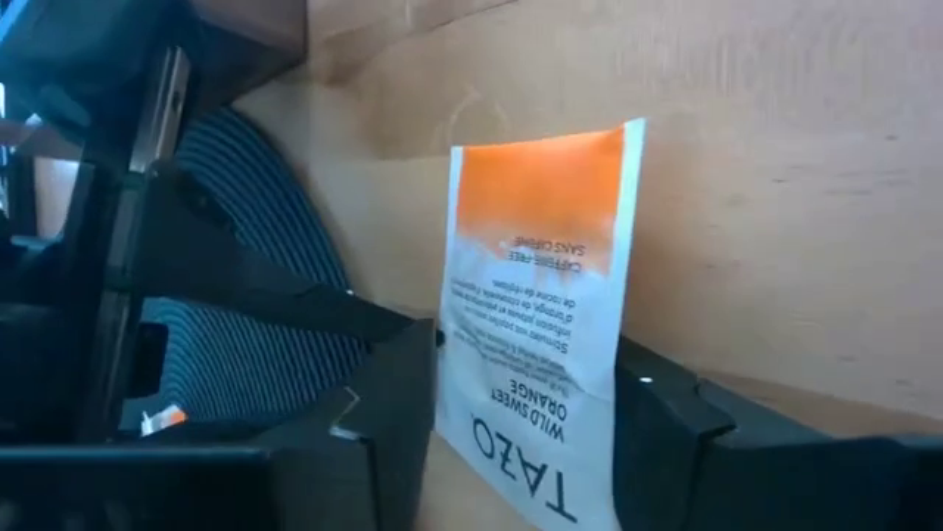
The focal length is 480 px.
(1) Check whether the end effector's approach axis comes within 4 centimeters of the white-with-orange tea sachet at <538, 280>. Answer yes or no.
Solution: Yes.
